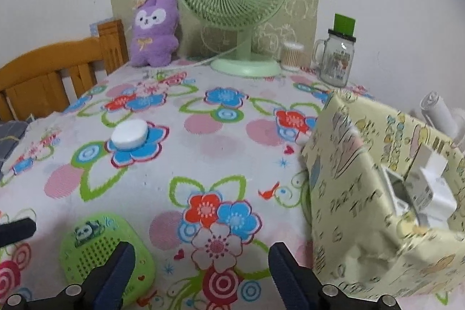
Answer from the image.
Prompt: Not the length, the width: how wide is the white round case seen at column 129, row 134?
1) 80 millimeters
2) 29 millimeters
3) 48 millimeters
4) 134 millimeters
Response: 3

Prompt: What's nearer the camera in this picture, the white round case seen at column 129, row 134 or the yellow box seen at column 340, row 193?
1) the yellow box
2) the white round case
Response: 1

